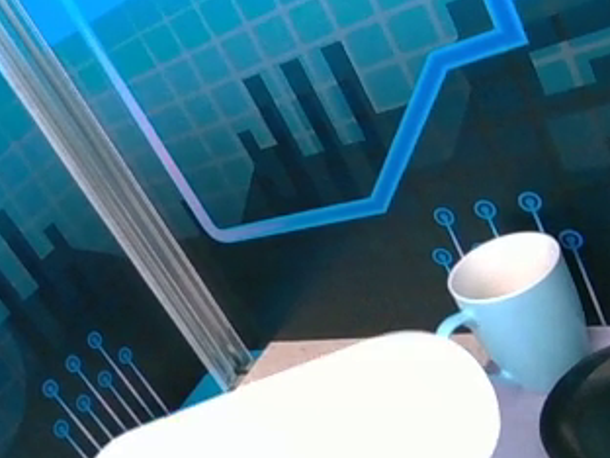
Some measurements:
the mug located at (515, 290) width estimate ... 114mm
